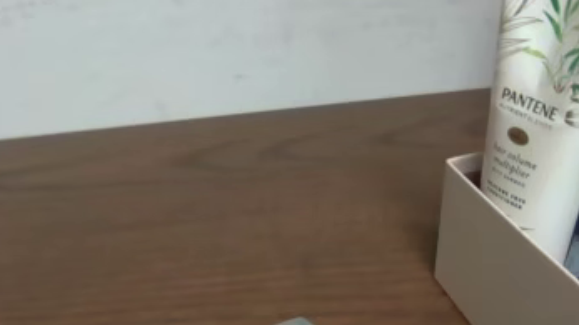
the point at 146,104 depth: 61.0 centimetres
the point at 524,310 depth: 26.6 centimetres
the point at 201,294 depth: 36.7 centimetres
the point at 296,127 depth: 59.0 centimetres
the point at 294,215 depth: 44.5 centimetres
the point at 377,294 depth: 35.7 centimetres
